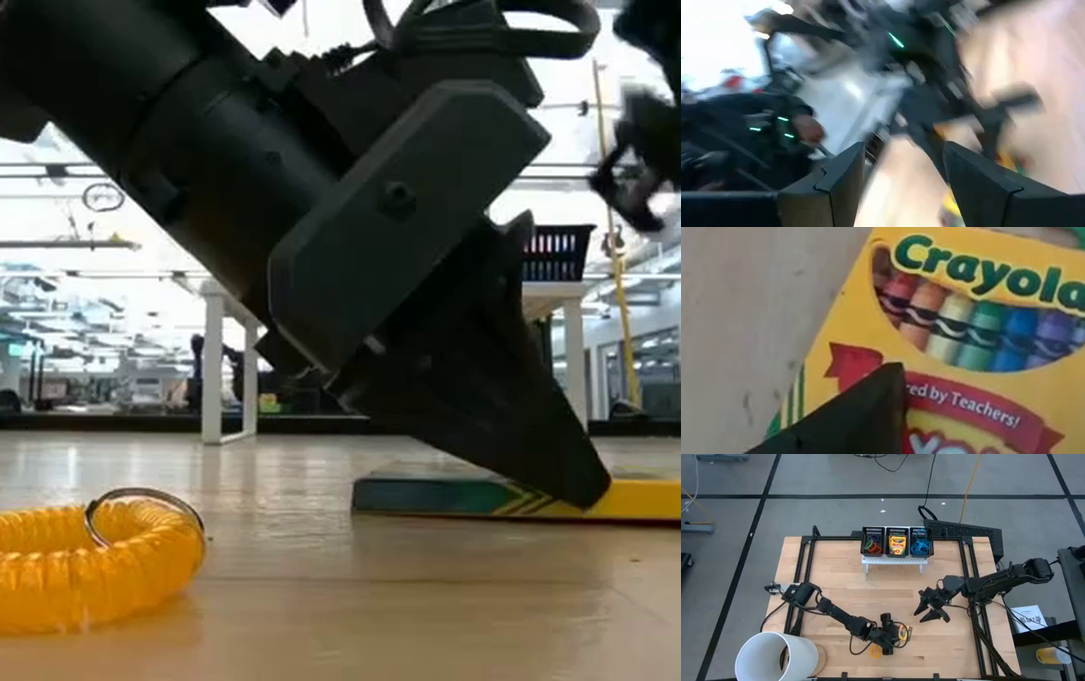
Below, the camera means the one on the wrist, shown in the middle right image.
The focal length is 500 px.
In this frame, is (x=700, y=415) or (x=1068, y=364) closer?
(x=1068, y=364)

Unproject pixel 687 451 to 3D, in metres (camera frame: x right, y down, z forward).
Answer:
(-0.044, 0.025, 0.127)

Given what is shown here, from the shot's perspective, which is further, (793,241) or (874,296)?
(793,241)

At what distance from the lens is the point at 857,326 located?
0.114 m

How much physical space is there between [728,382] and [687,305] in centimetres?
2.7

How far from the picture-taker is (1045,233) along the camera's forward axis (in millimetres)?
116

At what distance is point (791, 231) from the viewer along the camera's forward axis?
144 millimetres

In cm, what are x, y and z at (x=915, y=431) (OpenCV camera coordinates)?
(0.7, 1.8, 10.2)

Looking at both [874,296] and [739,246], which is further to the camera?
[739,246]

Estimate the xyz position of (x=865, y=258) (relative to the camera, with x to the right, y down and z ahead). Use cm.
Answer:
(-0.4, -2.0, 12.1)

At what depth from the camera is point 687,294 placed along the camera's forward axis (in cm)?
14.4

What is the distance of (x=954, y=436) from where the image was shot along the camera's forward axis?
0.327ft

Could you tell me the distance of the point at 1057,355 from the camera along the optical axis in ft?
0.333

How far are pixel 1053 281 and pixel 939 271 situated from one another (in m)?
0.026

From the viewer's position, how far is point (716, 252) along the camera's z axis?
0.147 metres

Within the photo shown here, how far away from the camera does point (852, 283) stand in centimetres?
11.9

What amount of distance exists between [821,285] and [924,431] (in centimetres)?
5.2

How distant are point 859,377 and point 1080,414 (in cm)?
4.6

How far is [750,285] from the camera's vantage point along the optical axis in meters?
0.140

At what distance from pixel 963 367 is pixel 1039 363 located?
0.016 m
